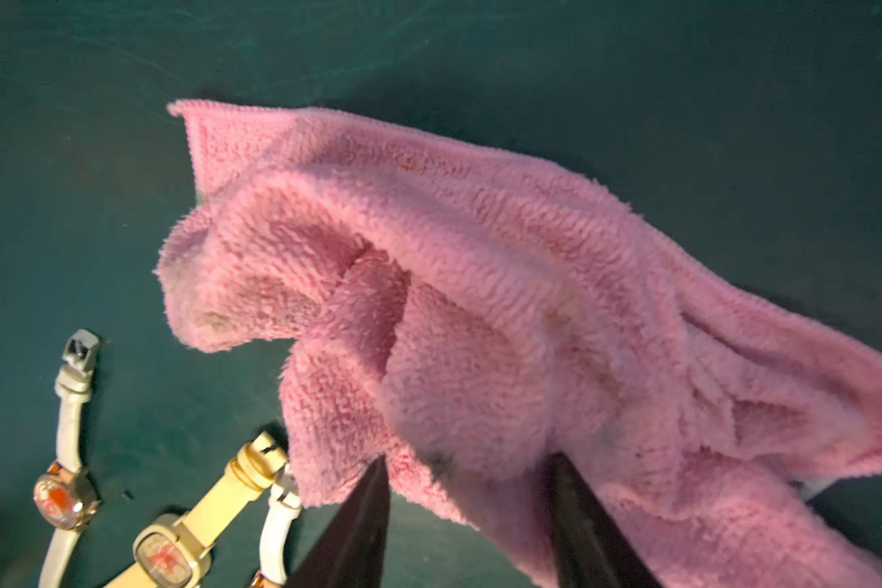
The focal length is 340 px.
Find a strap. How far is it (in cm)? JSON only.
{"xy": [66, 537], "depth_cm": 17.8}
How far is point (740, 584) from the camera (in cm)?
9.3
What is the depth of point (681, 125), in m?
0.10
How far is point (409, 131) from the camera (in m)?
0.11
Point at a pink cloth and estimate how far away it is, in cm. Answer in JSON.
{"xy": [631, 356], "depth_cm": 8.8}
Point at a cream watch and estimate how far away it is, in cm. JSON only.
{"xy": [172, 547], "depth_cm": 15.9}
